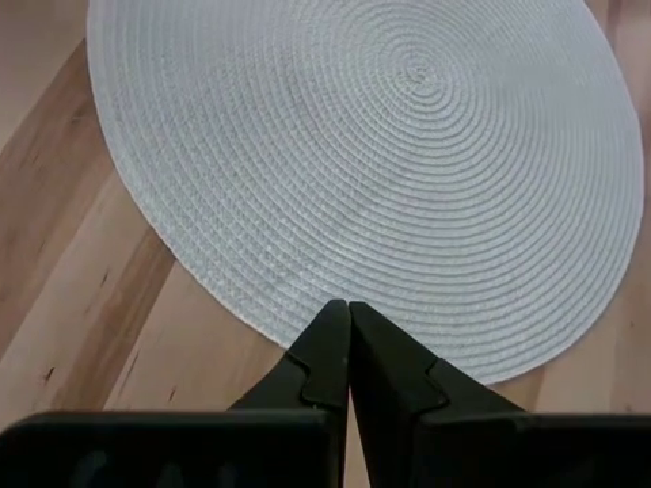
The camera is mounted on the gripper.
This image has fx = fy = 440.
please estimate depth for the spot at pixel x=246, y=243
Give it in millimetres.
216
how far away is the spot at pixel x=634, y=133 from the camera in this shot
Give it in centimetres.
34.1
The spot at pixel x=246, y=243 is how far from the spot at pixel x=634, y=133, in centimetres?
31.5
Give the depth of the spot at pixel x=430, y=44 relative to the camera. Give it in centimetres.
29.2
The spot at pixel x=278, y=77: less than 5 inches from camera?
no
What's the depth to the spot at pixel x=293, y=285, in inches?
8.6
